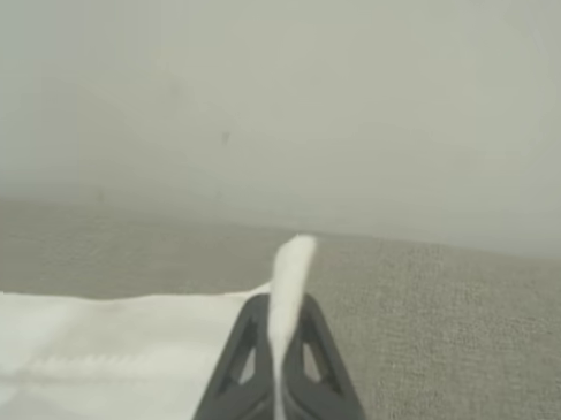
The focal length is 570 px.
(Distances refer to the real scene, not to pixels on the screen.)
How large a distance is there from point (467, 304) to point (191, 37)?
288 millimetres

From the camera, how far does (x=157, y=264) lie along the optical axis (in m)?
0.324

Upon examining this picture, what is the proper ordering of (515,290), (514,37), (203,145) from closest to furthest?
(515,290) < (514,37) < (203,145)

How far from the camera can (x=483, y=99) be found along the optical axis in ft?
1.354

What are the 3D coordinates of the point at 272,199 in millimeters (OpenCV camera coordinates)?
(-6, -8, 488)

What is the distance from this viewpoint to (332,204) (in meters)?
0.476

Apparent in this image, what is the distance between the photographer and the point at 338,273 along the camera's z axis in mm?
313

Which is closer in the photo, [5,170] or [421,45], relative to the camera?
[421,45]

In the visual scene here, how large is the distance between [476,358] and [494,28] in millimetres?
245

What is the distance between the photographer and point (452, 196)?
1.469 ft

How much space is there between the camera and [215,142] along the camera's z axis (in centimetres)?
47.9

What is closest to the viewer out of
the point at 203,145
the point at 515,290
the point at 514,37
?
the point at 515,290

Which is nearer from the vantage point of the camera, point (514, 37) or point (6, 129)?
point (514, 37)

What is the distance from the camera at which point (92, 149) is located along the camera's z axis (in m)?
0.510

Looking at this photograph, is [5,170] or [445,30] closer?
[445,30]

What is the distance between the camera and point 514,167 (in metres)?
0.426

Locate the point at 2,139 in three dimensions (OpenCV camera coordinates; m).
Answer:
(-0.247, -0.061, 0.526)

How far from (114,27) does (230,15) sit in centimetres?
9.4

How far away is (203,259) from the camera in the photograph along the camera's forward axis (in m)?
0.327

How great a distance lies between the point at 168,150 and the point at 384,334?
29.2 cm

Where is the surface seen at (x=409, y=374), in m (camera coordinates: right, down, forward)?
(0.055, 0.069, 0.232)

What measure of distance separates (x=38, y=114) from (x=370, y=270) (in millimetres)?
338
